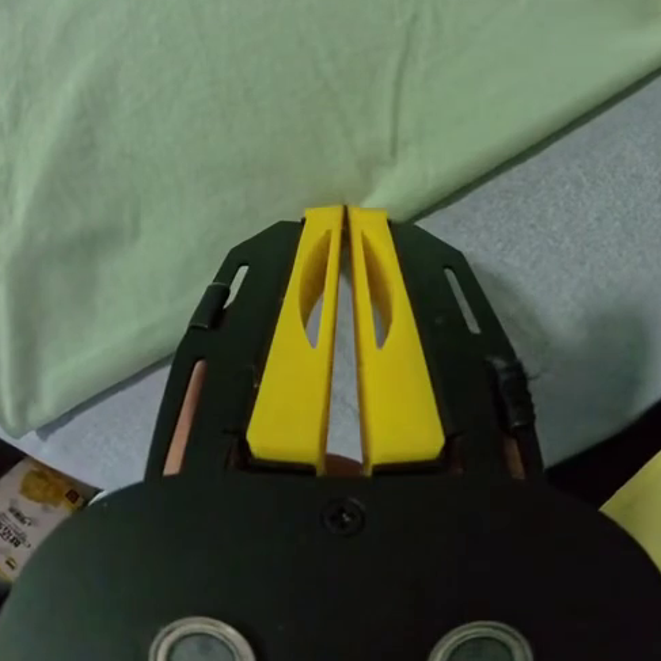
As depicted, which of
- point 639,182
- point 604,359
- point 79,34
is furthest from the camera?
point 604,359

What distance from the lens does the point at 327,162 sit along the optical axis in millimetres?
174

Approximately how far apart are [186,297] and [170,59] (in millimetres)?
129

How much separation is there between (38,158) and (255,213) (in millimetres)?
140

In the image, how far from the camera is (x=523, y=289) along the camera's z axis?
0.202 m

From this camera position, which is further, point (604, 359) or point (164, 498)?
point (604, 359)

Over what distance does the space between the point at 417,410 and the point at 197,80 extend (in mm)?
186

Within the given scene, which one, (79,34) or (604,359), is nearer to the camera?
(79,34)

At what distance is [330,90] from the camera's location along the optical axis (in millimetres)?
162

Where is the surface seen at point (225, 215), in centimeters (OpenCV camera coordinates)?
(-5.4, -5.6, 18.3)

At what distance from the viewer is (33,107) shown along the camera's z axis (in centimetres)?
16.1

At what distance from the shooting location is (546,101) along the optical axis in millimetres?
159

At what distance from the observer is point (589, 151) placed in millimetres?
175

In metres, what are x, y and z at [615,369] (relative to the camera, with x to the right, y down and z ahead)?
(0.191, 0.039, 0.221)

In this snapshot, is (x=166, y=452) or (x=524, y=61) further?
(x=524, y=61)

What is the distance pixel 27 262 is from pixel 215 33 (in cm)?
17.3

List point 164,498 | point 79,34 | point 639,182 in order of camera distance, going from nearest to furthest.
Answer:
point 164,498 → point 79,34 → point 639,182

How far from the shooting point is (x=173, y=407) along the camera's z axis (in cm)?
7.5

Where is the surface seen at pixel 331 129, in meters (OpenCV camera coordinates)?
(0.000, -0.097, 0.168)

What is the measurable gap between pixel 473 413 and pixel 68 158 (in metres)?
0.228

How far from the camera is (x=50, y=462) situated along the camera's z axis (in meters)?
0.258

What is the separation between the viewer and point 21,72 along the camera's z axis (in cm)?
15.3

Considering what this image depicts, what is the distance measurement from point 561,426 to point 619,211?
5.77 inches
